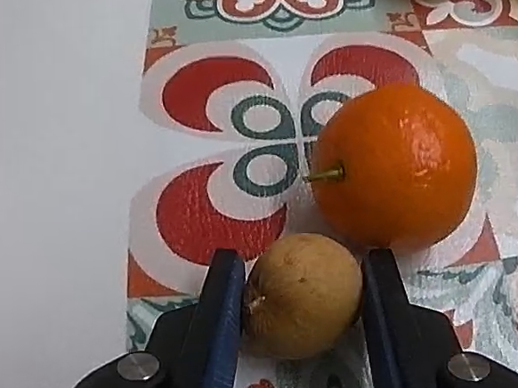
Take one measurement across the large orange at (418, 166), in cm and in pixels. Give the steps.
True size ≈ 3.9 cm
Edge pixels: (312, 161), (476, 170)
Apparent size = √((476 - 312)² + (170 - 161)²) = 164 px
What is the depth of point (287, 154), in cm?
16.3
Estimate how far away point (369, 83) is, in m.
0.181
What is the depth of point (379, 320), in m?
0.096
